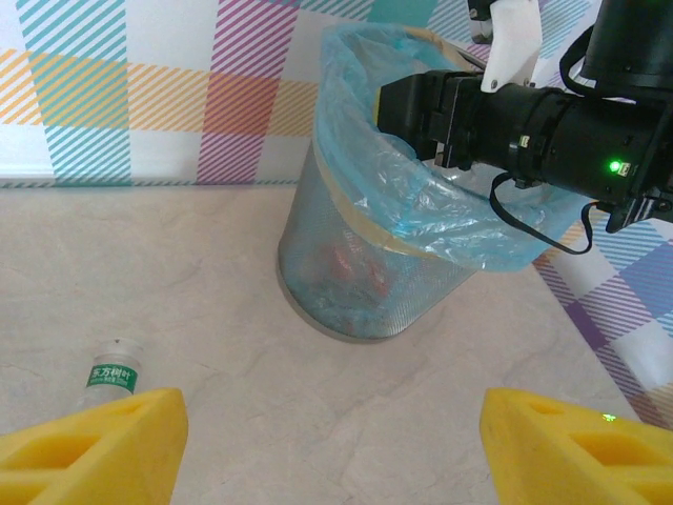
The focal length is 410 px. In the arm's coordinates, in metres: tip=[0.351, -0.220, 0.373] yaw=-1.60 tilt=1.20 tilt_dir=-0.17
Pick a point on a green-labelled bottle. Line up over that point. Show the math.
Green-labelled bottle: pixel (110, 374)
Going straight down, the gripper lands: below the picture
Offset right in the picture ≈ -0.096 m
Offset up in the picture ≈ 0.125 m
Picture right, in the arm's axes = (cos(yaw), sin(yaw)) = (cos(-1.60), sin(-1.60)) = (-0.029, -1.000)
Picture up, in the arm's axes = (-sin(yaw), cos(yaw)) = (1.000, -0.029)
Move = offset right × picture right + offset up × picture up = -0.096 × (-0.029, -1.000) + 0.125 × (1.000, -0.029) = (0.128, 0.092) m
Target = tip + move = (0.351, -0.220) + (0.128, 0.092) = (0.479, -0.128) m
Length of the move = √(0.128² + 0.092²) = 0.158 m
Lined up before the move (within 0.02 m)? 0.158 ≥ 0.02, so no
